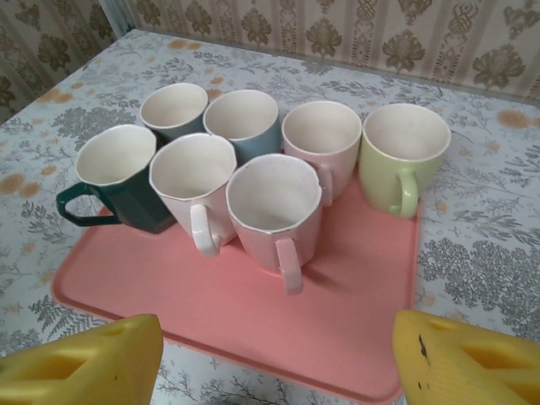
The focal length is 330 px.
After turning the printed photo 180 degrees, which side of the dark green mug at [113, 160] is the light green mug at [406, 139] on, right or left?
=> left
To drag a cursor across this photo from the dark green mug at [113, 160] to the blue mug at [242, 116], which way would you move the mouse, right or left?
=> right
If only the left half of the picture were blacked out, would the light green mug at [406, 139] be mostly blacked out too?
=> no
